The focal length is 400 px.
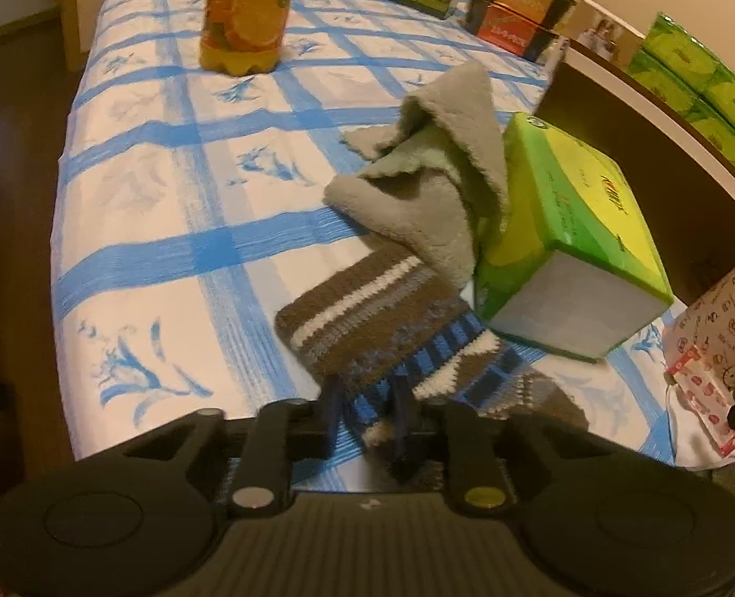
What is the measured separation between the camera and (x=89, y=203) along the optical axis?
198 mm

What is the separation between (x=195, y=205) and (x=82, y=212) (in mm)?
77

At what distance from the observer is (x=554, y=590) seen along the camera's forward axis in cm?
3.7

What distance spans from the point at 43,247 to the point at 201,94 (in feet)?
2.57

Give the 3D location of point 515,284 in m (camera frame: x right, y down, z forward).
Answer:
(0.074, -0.007, 0.189)

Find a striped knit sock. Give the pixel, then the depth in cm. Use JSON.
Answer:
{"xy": [380, 323], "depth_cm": 17.9}

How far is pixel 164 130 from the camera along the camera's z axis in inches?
9.81

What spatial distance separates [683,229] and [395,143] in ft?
0.88

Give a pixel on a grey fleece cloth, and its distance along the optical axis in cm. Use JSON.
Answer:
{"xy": [432, 186], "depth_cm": 20.6}

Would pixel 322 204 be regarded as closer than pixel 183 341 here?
No

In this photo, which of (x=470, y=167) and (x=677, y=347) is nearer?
(x=470, y=167)

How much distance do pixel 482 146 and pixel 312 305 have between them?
0.12 metres

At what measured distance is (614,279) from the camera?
0.17 m

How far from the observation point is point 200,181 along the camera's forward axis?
230 mm

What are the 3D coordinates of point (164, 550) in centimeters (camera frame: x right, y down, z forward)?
(-2.9, 3.6, 4.3)

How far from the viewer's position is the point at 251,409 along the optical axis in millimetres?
163

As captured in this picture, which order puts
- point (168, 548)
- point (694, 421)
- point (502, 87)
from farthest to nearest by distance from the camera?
1. point (502, 87)
2. point (694, 421)
3. point (168, 548)

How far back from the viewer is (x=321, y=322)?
175 mm

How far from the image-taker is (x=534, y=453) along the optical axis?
0.07 meters
